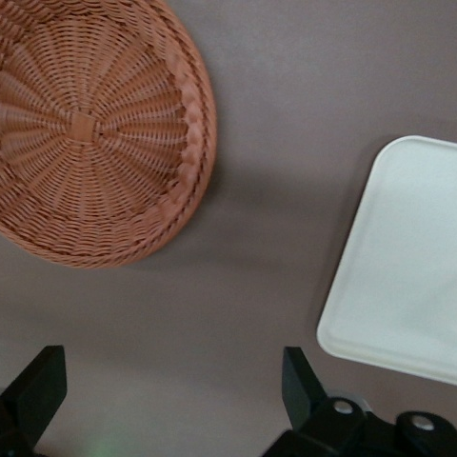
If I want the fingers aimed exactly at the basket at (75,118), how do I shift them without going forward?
125mm to the left, 135mm up
